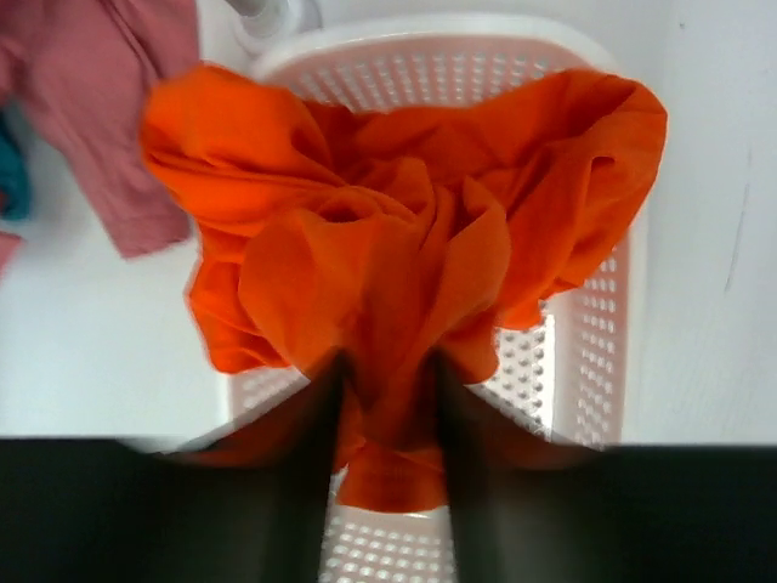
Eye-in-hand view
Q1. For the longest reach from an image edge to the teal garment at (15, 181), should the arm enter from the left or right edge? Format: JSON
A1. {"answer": "right"}

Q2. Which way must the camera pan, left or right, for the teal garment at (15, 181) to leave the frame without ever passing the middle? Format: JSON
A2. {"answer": "right"}

